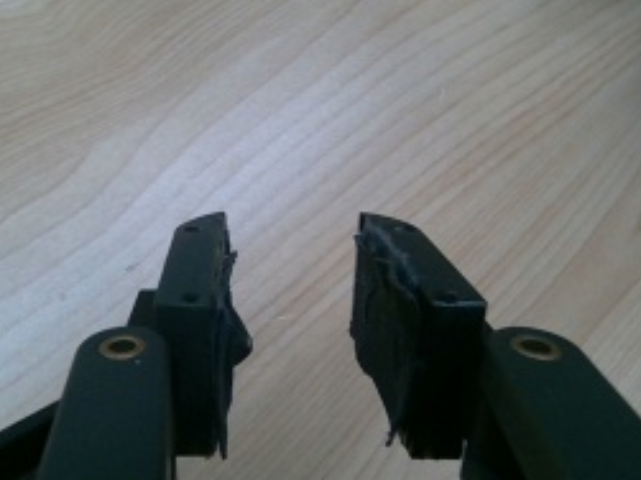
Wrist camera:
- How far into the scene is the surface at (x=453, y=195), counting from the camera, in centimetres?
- It's 18.8 cm away.
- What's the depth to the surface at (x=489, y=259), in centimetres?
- 18.4 cm.
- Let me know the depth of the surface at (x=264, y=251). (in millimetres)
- Roughly 160 mm from the viewpoint.
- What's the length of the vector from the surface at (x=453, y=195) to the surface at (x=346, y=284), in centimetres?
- My estimate is 5.0 cm.
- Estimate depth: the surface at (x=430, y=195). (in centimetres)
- I'd estimate 18.5 cm.
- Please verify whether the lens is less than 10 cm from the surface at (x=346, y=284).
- no
